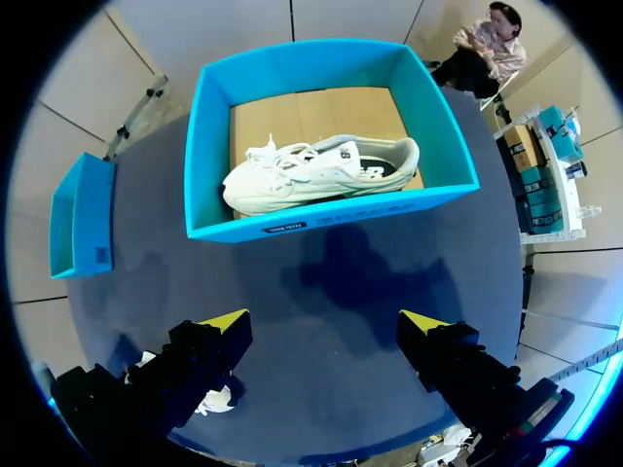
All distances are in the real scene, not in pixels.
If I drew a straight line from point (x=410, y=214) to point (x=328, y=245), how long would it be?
Point (x=328, y=245) lies at a distance from point (x=410, y=214) of about 16.0 cm.
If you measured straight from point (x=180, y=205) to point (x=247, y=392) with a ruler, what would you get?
Point (x=180, y=205) and point (x=247, y=392) sit about 40.7 cm from each other.
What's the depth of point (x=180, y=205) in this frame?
The distance from the camera to point (x=180, y=205) is 33.1 cm.
